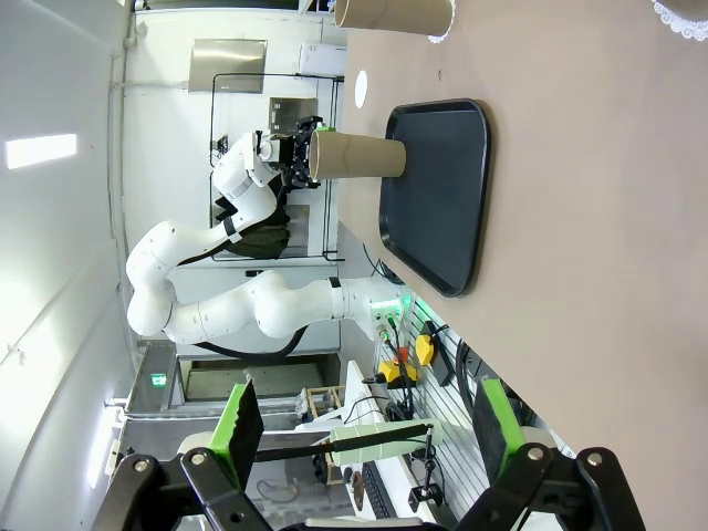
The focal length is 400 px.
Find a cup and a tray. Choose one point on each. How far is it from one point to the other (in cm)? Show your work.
Cup: pixel (340, 155), depth ≈ 62.9 cm
Tray: pixel (431, 207), depth ≈ 59.2 cm
Offset across the image ≈ 16.7 cm
Depth offset = 62.9 - 59.2 = 3.7 cm
Total distance = sqrt(offset across the image^2 + depth offset^2) = sqrt(16.7^2 + 3.7^2) = 17.1 cm
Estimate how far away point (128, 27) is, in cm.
328.4
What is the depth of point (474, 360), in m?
0.726
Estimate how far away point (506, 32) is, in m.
0.382
